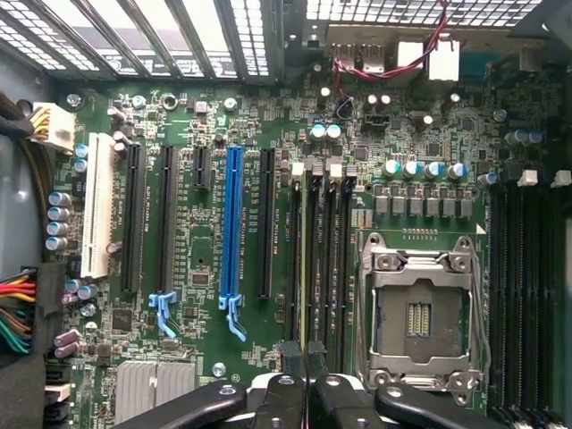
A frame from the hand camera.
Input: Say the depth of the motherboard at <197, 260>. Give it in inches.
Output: 8.7 inches
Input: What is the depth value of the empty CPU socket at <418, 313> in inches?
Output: 8.5 inches
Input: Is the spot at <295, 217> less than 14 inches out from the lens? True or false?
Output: True
